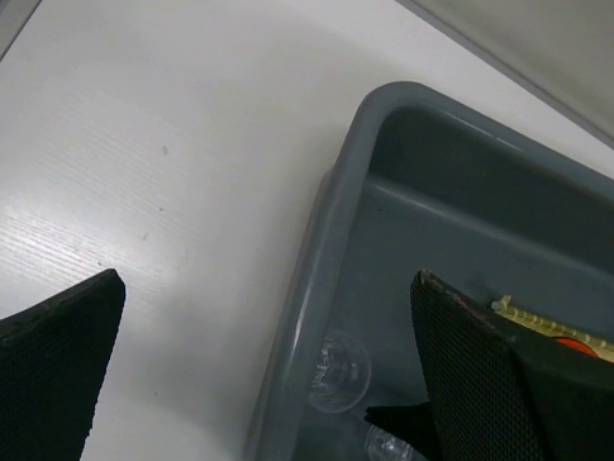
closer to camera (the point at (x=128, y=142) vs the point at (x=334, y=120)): The point at (x=128, y=142).
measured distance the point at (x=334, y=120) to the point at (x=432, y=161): 11.6 centimeters.
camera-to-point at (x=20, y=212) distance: 39.6 centimeters.
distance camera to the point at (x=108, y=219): 42.0 centimeters.
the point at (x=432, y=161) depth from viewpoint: 44.9 centimeters.
